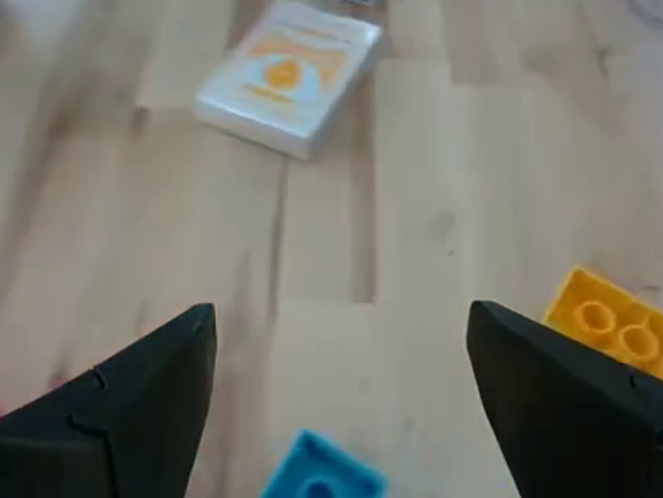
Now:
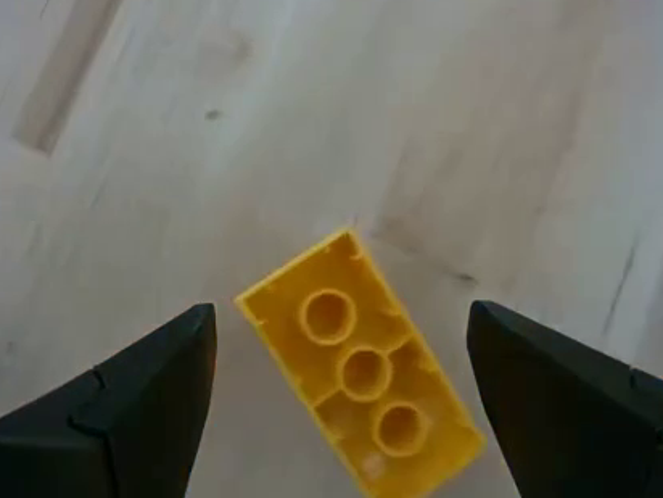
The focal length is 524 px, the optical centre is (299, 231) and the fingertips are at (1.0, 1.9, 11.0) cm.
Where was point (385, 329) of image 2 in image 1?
[633, 313]
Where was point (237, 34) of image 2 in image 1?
[442, 211]
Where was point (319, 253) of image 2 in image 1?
[569, 284]
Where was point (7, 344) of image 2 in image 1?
[405, 424]
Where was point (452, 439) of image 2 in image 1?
out of view
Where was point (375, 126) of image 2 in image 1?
[544, 223]
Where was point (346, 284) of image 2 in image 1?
[594, 296]
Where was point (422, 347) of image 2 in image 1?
[662, 315]
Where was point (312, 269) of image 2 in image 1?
[571, 294]
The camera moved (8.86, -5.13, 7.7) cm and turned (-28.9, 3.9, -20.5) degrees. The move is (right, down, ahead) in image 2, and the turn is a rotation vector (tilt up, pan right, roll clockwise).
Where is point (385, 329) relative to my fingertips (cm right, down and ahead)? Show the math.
Same point in image 1: (633, 313)
Lens distortion: small
With the camera's turn undone = (633, 313) rotated by (28.9, -3.9, 20.5) degrees = (583, 154)
Disparity in x = 583 - 385 = 198 px
Pixels from centre = 583 - 299 = 284 px
Depth = (focal length · move right - pixels from centre · move ahead) / disparity = (524 · 8.86 - 284 · 7.7) / 198 = (4642.64 - 2186.8) / 198 = 2455.84 / 198 = 12.4 cm
Right of the camera = (x - centre x) · depth / focal length = (385 - 299) · 12.4 / 524 = 2.0 cm
Down from the camera = (y - centre y) · depth / focal length = (329 - 231) · 12.4 / 524 = 2.3 cm
From the fingertips = (right, down, depth) - fingertips = (2.0, 2.3, 12.4) - (1.0, 1.9, 11.0) = (1.0, 0.4, 1.4) cm
Would closing now pinch that exact spot? maybe
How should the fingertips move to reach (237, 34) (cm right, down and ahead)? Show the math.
Same point in image 1: (442, 211)
Lens distortion: small
With the camera's turn undone = (442, 211) rotated by (28.9, -3.9, 20.5) degrees = (470, -19)
Disparity in x = 470 - 237 = 233 px
Pixels from centre = 470 - 299 = 171 px
Depth = (focal length · move right - pixels from centre · move ahead) / disparity = (524 · 8.86 - 171 · 7.7) / 233 = (4642.64 - 1316.7) / 233 = 3325.94 / 233 = 14.3 cm
Right of the camera = (x - centre x) · depth / focal length = (237 - 299) · 14.3 / 524 = -1.7 cm
Down from the camera = (y - centre y) · depth / focal length = (34 - 231) · 14.3 / 524 = -5.4 cm
From the fingertips = (right, down, depth) - fingertips = (-1.7, -5.4, 14.3) - (1.0, 1.9, 11.0) = (-2.7, -7.3, 3.3) cm
Would closing now pinch that exact spot? no
